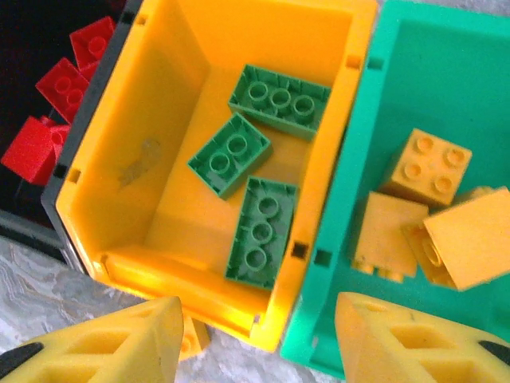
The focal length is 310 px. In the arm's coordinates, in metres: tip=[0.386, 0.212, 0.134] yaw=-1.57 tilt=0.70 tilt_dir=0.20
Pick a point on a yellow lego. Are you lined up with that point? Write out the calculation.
Yellow lego: pixel (425, 175)
Where the gripper would land, going straight down: (274, 298)
Gap right in the picture ≈ 0.077 m
Gap up in the picture ≈ 0.058 m
Picture right, in the arm's axes = (cos(yaw), sin(yaw)) = (cos(-1.57), sin(-1.57)) = (0.001, -1.000)
Picture up, in the arm's axes = (-sin(yaw), cos(yaw)) = (1.000, 0.001)
Move = gap right × picture right + gap up × picture up = 0.077 × (0.001, -1.000) + 0.058 × (1.000, 0.001) = (0.058, -0.077) m
Target = tip + move = (0.386, 0.212) + (0.058, -0.077) = (0.444, 0.135) m
Length of the move = √(0.058² + (-0.077)²) = 0.096 m
Lined up (within 0.02 m)? 0.096 ≥ 0.02, so no
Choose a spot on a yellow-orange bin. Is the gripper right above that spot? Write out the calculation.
Yellow-orange bin: pixel (151, 231)
Where the gripper would land, going straight down: (274, 298)
Gap right in the picture ≈ -0.094 m
Gap up in the picture ≈ 0.039 m
Picture right, in the arm's axes = (cos(yaw), sin(yaw)) = (cos(-1.57), sin(-1.57)) = (0.001, -1.000)
Picture up, in the arm's axes = (-sin(yaw), cos(yaw)) = (1.000, 0.001)
Move = gap right × picture right + gap up × picture up = -0.094 × (0.001, -1.000) + 0.039 × (1.000, 0.001) = (0.039, 0.094) m
Target = tip + move = (0.386, 0.212) + (0.039, 0.094) = (0.425, 0.306) m
Length of the move = √(0.039² + 0.094²) = 0.102 m
Lined up (within 0.02 m)? 0.102 ≥ 0.02, so no
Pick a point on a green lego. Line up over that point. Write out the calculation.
Green lego: pixel (288, 103)
Where the gripper would land, going straight down: (274, 298)
Gap right in the picture ≈ 0.007 m
Gap up in the picture ≈ 0.113 m
Picture right, in the arm's axes = (cos(yaw), sin(yaw)) = (cos(-1.57), sin(-1.57)) = (0.001, -1.000)
Picture up, in the arm's axes = (-sin(yaw), cos(yaw)) = (1.000, 0.001)
Move = gap right × picture right + gap up × picture up = 0.007 × (0.001, -1.000) + 0.113 × (1.000, 0.001) = (0.113, -0.007) m
Target = tip + move = (0.386, 0.212) + (0.113, -0.007) = (0.499, 0.205) m
Length of the move = √(0.113² + (-0.007)²) = 0.113 m
Lined up to begin with (within 0.02 m)? 0.113 ≥ 0.02, so no
